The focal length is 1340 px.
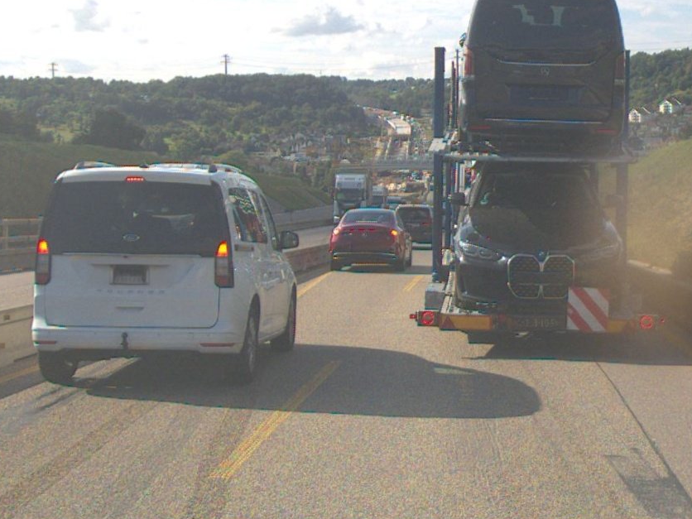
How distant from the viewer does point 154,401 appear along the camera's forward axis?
10.8 metres

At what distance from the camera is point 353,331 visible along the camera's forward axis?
54.8 ft

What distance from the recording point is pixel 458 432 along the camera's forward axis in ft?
30.1

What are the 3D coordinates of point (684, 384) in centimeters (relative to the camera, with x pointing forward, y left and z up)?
(1149, -295, -105)

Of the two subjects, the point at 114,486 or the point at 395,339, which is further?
the point at 395,339

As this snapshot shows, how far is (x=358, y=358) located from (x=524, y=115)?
303 centimetres

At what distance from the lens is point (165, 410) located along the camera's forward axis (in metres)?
10.3

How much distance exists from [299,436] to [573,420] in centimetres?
198

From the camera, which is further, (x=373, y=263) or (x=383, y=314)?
(x=373, y=263)

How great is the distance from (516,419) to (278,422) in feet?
5.66

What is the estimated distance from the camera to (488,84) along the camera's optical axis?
1415cm

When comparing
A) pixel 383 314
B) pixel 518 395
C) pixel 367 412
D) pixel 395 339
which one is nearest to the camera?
pixel 367 412

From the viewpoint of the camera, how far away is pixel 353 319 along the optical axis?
61.0ft

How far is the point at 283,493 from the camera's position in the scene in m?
7.32

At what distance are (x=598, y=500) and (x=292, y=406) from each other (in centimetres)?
389

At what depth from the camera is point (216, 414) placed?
33.5ft

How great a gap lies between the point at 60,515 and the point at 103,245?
13.9ft

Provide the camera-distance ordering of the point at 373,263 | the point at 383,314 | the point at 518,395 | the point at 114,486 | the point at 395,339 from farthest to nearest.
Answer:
the point at 373,263 → the point at 383,314 → the point at 395,339 → the point at 518,395 → the point at 114,486

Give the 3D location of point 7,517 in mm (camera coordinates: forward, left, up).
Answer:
(6929, 1664, -1217)

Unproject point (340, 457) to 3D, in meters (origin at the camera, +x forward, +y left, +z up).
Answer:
(8.31, 0.03, -1.16)

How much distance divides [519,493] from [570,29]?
772cm

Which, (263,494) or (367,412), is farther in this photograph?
(367,412)

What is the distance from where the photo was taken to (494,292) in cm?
1400
